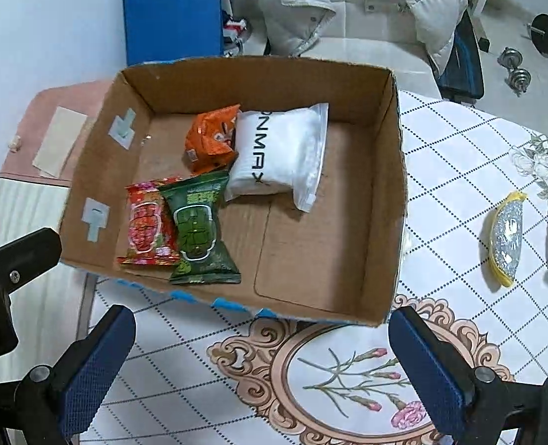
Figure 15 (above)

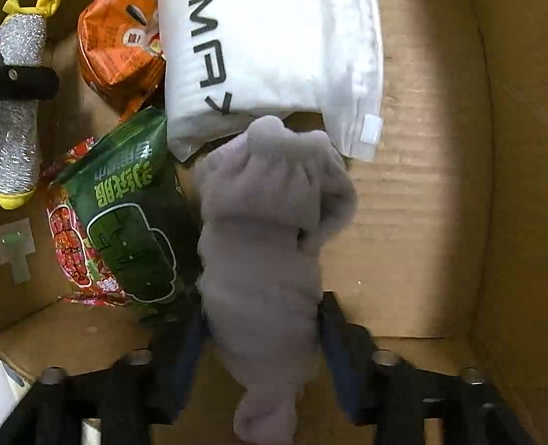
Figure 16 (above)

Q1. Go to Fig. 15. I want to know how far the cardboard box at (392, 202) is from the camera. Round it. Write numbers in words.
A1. twenty-six centimetres

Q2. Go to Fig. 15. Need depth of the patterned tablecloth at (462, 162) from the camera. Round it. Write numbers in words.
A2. thirty-five centimetres

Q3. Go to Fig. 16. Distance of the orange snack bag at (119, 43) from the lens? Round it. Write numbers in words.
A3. twelve centimetres

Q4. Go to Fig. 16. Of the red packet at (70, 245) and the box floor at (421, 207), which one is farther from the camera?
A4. the red packet

